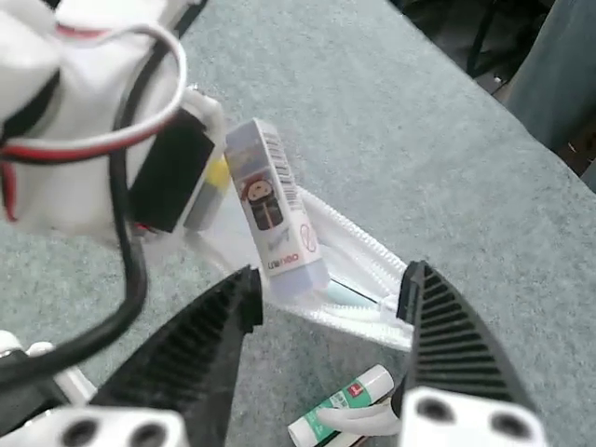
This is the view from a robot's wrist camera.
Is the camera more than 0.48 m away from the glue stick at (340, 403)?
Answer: no
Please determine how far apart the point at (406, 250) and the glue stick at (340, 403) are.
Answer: 0.147 m
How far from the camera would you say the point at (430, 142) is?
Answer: 0.457 m
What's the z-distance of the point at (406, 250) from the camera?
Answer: 0.381 m
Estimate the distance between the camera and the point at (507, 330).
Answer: 0.351 m
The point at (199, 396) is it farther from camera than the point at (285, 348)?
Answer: no
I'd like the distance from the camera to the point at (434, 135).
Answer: 0.463 m
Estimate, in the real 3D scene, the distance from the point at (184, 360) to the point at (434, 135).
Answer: 0.428 m
